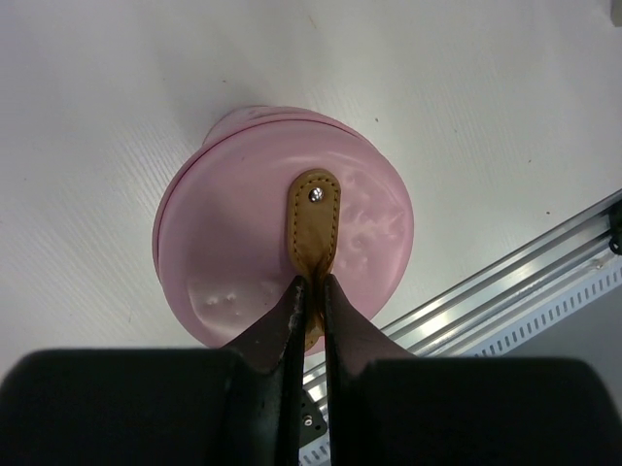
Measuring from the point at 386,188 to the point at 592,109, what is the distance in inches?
14.81

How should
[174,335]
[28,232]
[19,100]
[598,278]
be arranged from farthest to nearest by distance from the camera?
[598,278], [174,335], [28,232], [19,100]

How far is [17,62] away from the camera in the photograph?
0.266 metres

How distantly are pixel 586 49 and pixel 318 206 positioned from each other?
39.1 centimetres

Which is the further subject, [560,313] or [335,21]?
[560,313]

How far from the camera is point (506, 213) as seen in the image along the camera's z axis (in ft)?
1.348

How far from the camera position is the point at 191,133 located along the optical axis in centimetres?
30.9

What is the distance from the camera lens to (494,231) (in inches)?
16.34

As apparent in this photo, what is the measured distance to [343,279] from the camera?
0.516 feet

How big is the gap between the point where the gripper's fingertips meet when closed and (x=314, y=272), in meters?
0.005

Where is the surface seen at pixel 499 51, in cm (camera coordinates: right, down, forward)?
(17.0, -17.0, 35.0)

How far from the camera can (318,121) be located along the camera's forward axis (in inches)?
5.67

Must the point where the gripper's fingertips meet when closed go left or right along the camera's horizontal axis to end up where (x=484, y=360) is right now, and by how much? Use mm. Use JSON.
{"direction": "right", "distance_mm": 17}

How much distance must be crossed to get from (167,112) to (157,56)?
0.132 ft

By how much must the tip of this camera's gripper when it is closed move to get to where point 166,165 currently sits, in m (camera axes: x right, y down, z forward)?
(-0.121, -0.075, 0.163)

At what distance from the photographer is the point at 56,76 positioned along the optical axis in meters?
0.274

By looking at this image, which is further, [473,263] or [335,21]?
[473,263]

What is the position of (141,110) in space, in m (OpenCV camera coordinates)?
(-0.136, -0.097, 0.294)

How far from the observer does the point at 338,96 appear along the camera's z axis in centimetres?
32.8

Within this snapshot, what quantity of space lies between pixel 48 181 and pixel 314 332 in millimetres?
267

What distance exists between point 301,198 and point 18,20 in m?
0.267

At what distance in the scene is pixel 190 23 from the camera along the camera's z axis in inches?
11.17

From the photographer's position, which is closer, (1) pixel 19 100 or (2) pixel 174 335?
(1) pixel 19 100

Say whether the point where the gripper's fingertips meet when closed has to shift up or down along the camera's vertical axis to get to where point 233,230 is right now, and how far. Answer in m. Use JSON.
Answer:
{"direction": "up", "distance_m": 0.020}

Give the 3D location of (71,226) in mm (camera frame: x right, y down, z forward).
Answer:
(-201, -7, 309)

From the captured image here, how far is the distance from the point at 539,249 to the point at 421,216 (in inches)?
6.52

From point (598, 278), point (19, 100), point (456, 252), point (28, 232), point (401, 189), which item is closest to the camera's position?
point (401, 189)
